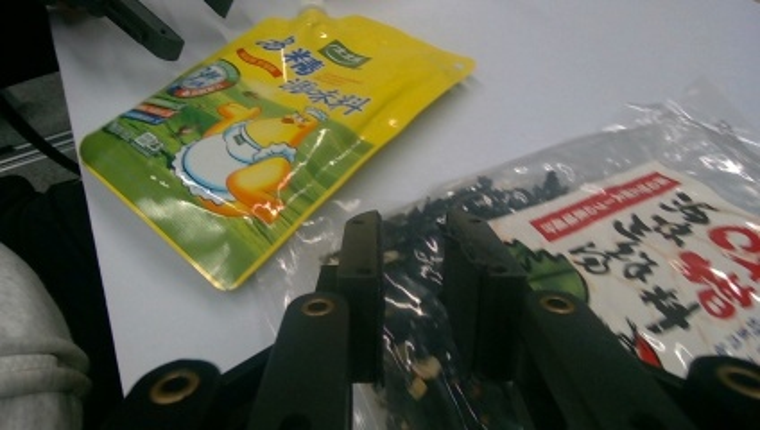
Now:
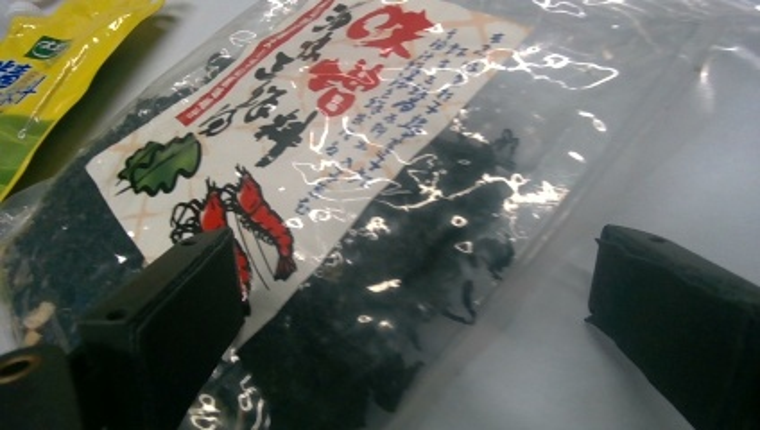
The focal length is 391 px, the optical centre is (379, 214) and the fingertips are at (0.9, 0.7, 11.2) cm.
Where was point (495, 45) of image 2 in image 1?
out of view
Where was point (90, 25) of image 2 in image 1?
[382, 53]
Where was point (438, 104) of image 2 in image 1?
out of view
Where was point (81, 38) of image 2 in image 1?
[384, 69]
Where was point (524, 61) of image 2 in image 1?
out of view
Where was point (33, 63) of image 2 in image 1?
[326, 63]
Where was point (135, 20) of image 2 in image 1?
[446, 82]
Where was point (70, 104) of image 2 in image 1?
[387, 138]
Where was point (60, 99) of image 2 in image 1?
[378, 128]
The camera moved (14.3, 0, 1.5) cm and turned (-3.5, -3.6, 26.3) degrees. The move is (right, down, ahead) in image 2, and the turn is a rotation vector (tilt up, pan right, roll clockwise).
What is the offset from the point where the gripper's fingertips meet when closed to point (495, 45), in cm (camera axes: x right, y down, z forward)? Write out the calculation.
Match in image 1: out of view, so can't triangulate
Estimated depth ~ 13.2 cm
Right of the camera = (x - centre x) * depth / focal length = (495 - 379) * 13.2 / 391 = 3.9 cm
Down from the camera = (y - centre y) * depth / focal length = (45 - 214) * 13.2 / 391 = -5.7 cm
Offset = (right, down, depth) - fingertips = (3.9, -5.7, 13.2) - (0.9, 0.7, 11.2) = (3.0, -6.4, 2.0) cm
Would closing now pinch that exact spot? no
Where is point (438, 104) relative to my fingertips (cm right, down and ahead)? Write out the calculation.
Match in image 1: out of view, so can't triangulate
Estimated depth ~ 12.1 cm
Right of the camera = (x - centre x) * depth / focal length = (438 - 379) * 12.1 / 391 = 1.8 cm
Down from the camera = (y - centre y) * depth / focal length = (104 - 214) * 12.1 / 391 = -3.4 cm
Offset = (right, down, depth) - fingertips = (1.8, -3.4, 12.1) - (0.9, 0.7, 11.2) = (0.9, -4.1, 0.9) cm
Would closing now pinch that exact spot? no
